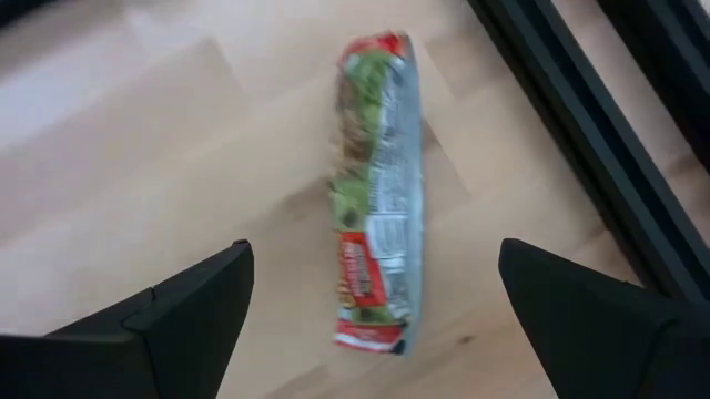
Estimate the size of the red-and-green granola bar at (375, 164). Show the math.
Physical size ~ 13.5 cm
Opposite edges: (374, 36), (378, 352)
Size in pixels = sqrt((378 - 374)**2 + (352 - 36)**2) = 316 px
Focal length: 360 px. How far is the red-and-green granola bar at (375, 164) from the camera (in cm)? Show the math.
Distance from the camera = focal length * physical size / size in pixels = 360 * 13.5 / 316 = 15.4 cm
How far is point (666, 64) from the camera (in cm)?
15.5
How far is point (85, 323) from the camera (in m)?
0.061
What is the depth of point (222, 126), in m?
0.174
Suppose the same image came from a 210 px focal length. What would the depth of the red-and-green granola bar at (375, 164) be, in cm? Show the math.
Distance from the camera = focal length * physical size / size in pixels = 210 * 13.5 / 316 = 9.0 cm
